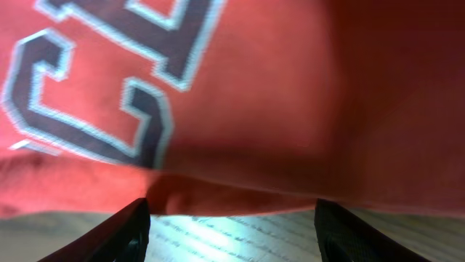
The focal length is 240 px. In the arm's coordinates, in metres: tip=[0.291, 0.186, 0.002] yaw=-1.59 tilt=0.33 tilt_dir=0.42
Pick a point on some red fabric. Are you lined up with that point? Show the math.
Red fabric: pixel (318, 115)
Going straight down, the gripper lands at: (233, 203)
Offset right in the picture ~ 0.034 m
Offset up in the picture ~ 0.041 m
Picture right, in the arm's axes = (cos(yaw), sin(yaw)) = (cos(-1.59), sin(-1.59)) = (-0.019, -1.000)
Picture up, in the arm's axes = (-sin(yaw), cos(yaw)) = (1.000, -0.019)
Move = offset right * picture right + offset up * picture up = 0.034 * (-0.019, -1.000) + 0.041 * (1.000, -0.019) = (0.040, -0.035) m
Target = tip + move = (0.291, 0.186) + (0.040, -0.035) = (0.331, 0.151) m
Length of the move = sqrt(0.040**2 + (-0.035)**2) = 0.053 m
Lined up (within 0.02 m)? 0.053 >= 0.02, so no
